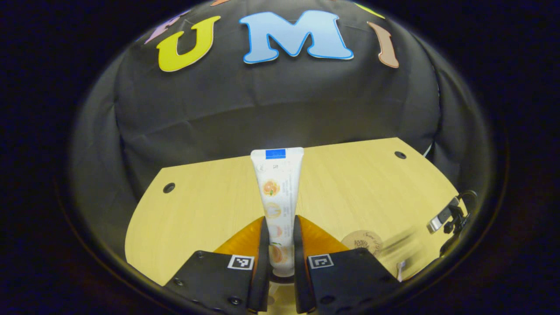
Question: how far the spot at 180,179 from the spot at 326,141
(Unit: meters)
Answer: 0.623 meters

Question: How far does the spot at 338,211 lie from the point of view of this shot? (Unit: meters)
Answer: 0.292 meters

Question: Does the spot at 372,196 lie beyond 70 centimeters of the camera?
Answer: no

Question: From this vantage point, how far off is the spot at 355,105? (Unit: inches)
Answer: 18.2 inches

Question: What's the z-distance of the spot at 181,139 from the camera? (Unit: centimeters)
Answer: 50.9 centimeters

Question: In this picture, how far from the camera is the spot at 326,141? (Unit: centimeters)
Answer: 55.0 centimeters

